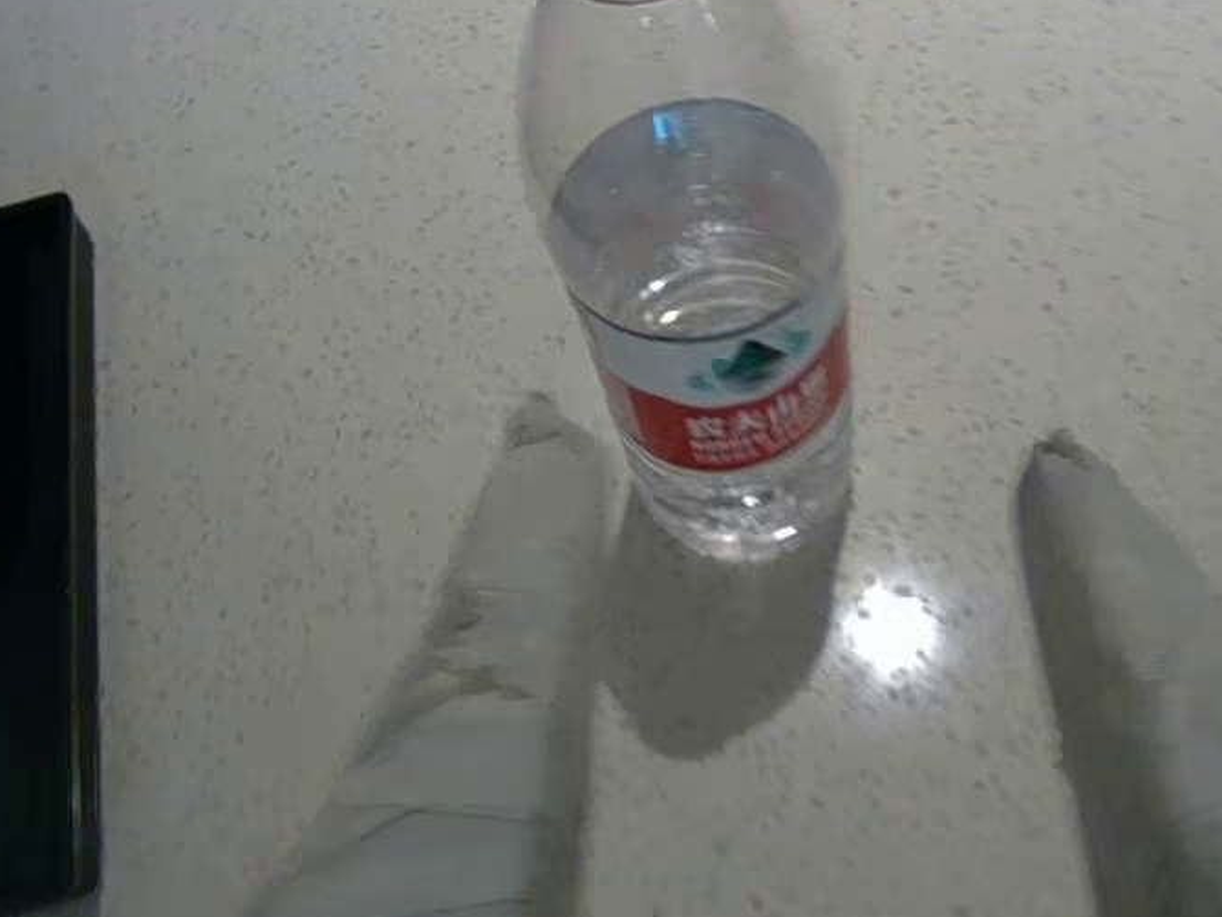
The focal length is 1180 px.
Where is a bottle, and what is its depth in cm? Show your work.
Position in the image: (701, 312)
Endpoints: (541, 233), (845, 217)
Size in pixels = √((845 − 541)² + (233 − 217)²) = 304 px
True size ≈ 6.2 cm
Depth = focal length × true size ÷ size in pixels = 1180 × 6.2 ÷ 304 = 24.1 cm
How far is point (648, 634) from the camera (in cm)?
34.4
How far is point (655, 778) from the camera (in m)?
0.33
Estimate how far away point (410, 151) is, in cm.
42.7
